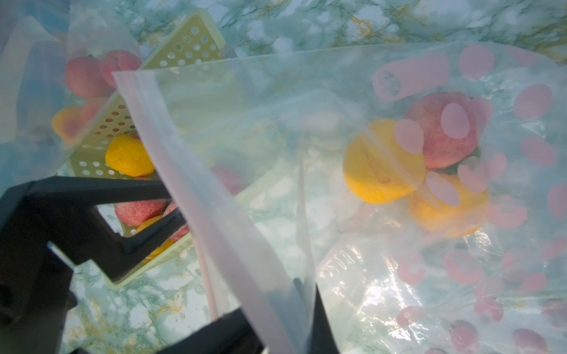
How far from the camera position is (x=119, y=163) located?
13.12 inches

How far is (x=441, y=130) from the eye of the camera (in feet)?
0.717

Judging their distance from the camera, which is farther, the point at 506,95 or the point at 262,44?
the point at 262,44

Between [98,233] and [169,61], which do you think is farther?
[169,61]

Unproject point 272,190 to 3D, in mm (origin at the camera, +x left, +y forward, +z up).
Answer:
(13, 284, -17)

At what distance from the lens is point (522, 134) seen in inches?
7.92

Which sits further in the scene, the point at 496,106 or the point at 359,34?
the point at 359,34

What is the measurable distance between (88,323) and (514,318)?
0.639 metres

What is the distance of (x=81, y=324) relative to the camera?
0.416 metres

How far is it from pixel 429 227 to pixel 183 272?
355mm

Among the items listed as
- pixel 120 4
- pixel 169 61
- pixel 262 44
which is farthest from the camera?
pixel 120 4

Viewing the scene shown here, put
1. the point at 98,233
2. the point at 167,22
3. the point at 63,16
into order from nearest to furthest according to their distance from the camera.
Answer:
the point at 98,233
the point at 167,22
the point at 63,16

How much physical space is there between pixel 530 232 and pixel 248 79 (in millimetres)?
372

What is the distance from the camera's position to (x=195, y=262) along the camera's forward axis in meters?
0.338

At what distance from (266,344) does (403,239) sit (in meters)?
0.227

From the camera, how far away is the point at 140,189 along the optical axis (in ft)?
0.428

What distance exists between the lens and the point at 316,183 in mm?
275

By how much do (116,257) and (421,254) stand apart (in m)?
0.282

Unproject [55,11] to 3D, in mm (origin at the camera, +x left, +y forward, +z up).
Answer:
(499, 480, 338)

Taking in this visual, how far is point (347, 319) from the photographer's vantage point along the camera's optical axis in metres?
0.254

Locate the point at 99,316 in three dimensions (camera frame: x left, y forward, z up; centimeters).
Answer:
(33.1, 40.2, -23.5)

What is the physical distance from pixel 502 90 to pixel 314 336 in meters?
0.304

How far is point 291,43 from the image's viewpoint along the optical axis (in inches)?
11.71
